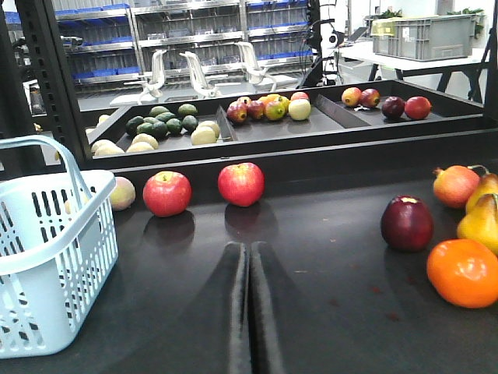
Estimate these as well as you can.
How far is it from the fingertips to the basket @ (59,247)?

37.5 centimetres from the fingertips.

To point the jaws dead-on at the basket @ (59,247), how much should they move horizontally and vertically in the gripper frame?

The gripper should go 20.4 centimetres left and 15.7 centimetres down.

